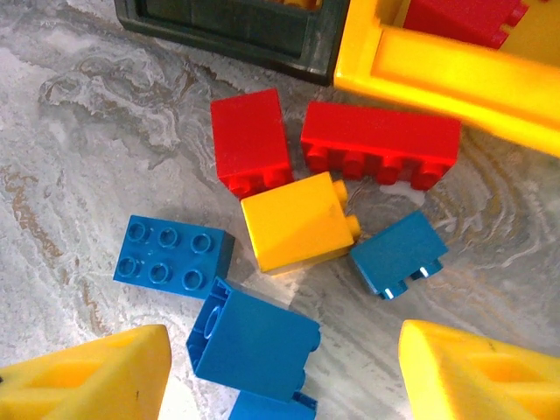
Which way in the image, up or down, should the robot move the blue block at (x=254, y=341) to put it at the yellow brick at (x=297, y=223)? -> up
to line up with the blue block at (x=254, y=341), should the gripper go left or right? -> left
